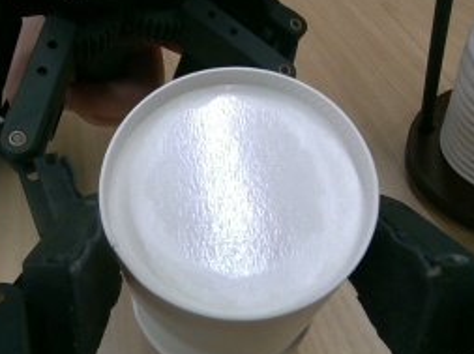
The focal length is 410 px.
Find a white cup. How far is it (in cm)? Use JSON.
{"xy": [240, 191], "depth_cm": 8.7}
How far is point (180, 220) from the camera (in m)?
0.085
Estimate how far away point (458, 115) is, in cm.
19.7
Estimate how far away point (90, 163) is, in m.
0.310
